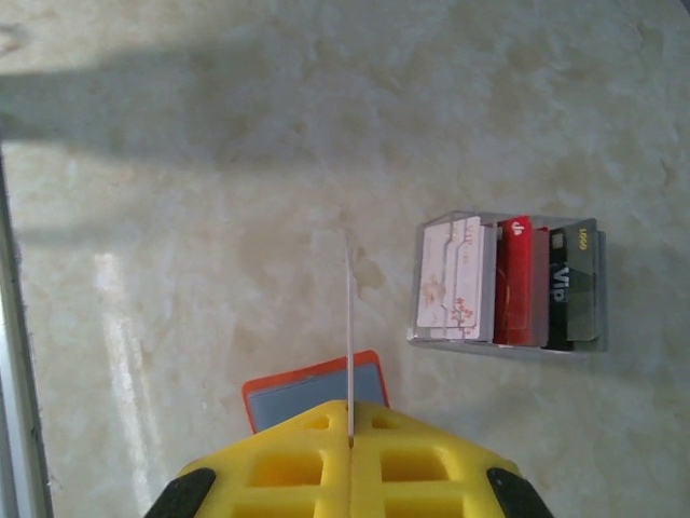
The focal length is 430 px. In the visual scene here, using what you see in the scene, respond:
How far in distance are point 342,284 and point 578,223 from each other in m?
0.188

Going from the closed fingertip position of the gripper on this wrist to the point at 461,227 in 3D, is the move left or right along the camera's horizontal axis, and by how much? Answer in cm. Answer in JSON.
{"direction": "right", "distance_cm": 9.2}

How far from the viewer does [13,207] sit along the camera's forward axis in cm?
36.3

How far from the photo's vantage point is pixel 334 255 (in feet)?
1.206

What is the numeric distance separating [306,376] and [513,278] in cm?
16.6

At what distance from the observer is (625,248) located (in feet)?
1.255

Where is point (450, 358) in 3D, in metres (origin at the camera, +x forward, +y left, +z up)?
(0.351, -0.087, -0.079)

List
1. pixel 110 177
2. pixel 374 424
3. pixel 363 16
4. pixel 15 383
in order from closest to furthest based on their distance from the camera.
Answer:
pixel 374 424 < pixel 15 383 < pixel 110 177 < pixel 363 16

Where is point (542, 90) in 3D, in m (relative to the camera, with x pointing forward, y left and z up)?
(0.419, -0.197, 0.173)

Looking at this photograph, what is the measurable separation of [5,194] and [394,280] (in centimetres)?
34.6

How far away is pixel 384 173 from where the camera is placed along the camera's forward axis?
15.31 inches

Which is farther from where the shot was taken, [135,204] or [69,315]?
[135,204]

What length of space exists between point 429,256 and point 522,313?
8.9cm

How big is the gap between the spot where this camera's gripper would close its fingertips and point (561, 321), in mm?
261

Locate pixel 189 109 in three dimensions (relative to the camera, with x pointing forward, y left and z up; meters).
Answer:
(0.395, 0.146, 0.144)

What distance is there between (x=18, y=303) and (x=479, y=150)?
0.422m

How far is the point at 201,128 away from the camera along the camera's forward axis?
0.390 meters

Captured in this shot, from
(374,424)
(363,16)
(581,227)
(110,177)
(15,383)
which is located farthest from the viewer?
(363,16)

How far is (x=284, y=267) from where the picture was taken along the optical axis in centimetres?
36.3

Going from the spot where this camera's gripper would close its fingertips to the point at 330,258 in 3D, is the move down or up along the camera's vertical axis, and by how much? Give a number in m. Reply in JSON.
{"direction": "up", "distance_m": 0.040}

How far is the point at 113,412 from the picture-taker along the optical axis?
0.328m

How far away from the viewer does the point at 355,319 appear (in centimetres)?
35.5

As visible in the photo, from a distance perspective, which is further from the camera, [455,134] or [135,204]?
[455,134]

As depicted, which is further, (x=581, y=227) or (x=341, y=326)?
(x=341, y=326)

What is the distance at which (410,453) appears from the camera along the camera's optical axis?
0.071 metres

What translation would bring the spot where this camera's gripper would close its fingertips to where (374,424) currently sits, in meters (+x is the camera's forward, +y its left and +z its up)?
(-0.013, -0.005, 0.005)

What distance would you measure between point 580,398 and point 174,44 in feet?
1.612
